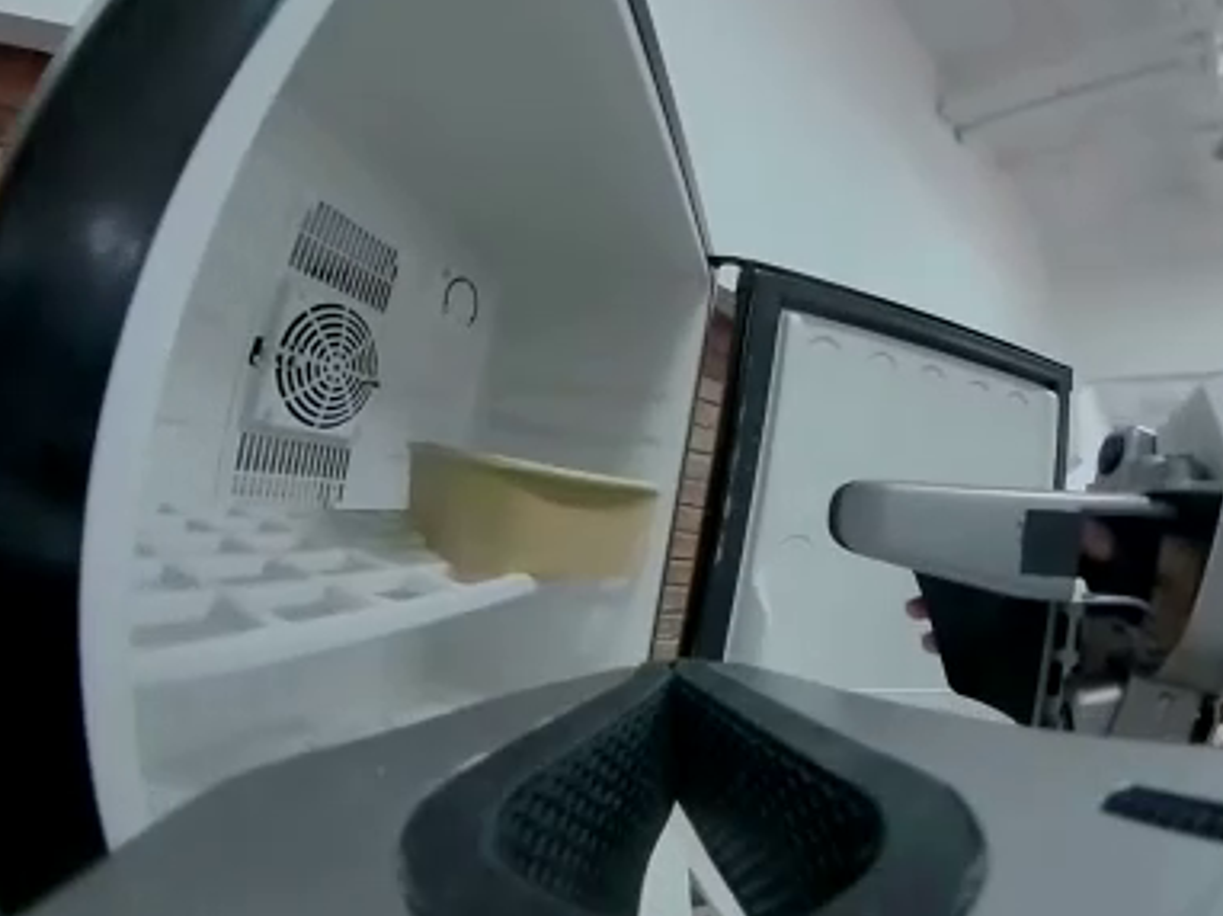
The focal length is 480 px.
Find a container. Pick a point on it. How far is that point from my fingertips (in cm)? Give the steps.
Where the fingertips would meet: pixel (692, 632), depth ≈ 11.0 cm
Container: pixel (529, 514), depth ≈ 19.2 cm
Ahead = object depth - fingertip depth = 19.2 - 11.0 = 8.2 cm
Right of the fingertips ≈ -6.1 cm
Down from the fingertips ≈ -1.1 cm
Distance = √(ahead² + right² + down²) = √(8.2² + (-6.1)² + (-1.1)²) = 10.3 cm
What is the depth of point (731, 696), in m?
0.093
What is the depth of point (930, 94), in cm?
172.5
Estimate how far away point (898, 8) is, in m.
1.589
